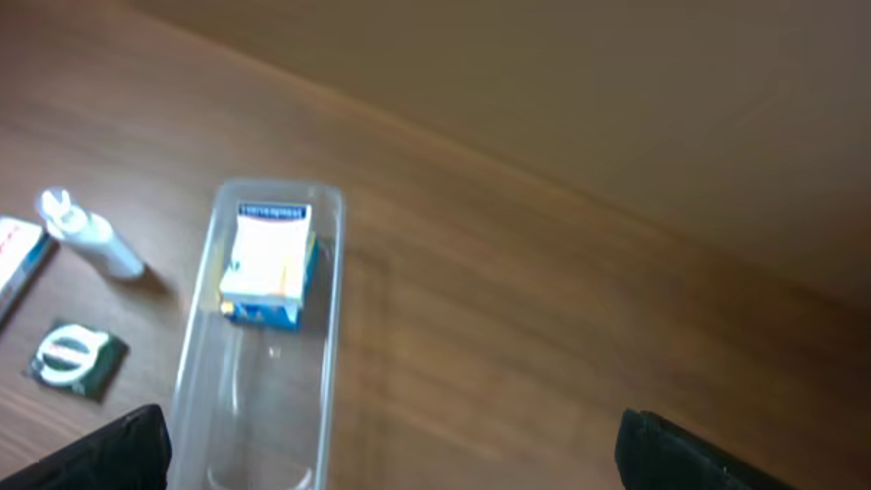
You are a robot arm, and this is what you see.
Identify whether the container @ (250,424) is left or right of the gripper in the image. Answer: Left
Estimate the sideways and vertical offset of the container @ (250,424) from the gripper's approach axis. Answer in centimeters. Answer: Left: 16.0 cm; down: 28.3 cm
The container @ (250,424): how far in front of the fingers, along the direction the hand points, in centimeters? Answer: About 29.3 cm
